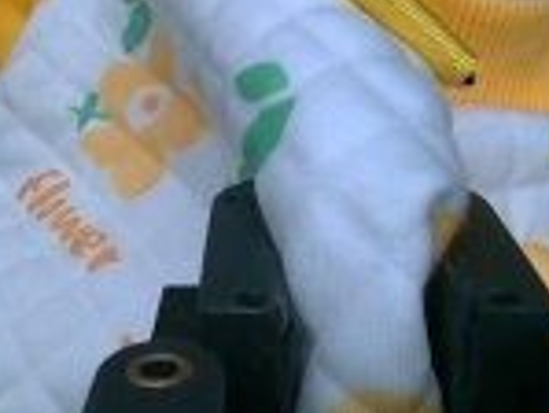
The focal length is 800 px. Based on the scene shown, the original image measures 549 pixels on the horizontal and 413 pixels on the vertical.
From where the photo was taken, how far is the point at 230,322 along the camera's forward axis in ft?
0.253

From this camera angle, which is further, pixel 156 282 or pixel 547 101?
pixel 547 101

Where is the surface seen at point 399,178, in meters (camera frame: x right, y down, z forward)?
(0.013, -0.003, 0.084)

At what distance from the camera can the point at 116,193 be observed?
12.6 cm

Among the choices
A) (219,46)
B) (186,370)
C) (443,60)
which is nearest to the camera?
(186,370)

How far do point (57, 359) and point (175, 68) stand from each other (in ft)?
0.167

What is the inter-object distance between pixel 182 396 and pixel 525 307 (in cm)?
3.4

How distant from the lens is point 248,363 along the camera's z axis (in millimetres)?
78

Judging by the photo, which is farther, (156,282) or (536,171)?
(536,171)

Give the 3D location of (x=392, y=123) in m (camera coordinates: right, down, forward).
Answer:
(0.013, -0.009, 0.087)

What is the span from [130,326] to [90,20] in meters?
0.074

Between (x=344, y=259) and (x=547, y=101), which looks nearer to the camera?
(x=344, y=259)

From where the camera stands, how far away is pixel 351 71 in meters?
0.088

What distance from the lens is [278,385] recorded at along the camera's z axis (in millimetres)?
79

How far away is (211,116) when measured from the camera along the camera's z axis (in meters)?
0.118

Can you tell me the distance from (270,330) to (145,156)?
60 mm

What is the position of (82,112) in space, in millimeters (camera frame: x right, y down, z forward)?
(-34, -17, 141)

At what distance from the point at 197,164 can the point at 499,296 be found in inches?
2.32

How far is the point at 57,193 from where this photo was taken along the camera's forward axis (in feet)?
0.427

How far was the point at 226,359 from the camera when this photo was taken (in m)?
0.078

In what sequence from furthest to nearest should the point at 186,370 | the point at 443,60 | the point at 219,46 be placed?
the point at 443,60
the point at 219,46
the point at 186,370

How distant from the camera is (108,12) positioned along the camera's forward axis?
0.504ft

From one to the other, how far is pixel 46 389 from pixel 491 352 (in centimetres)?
5.5
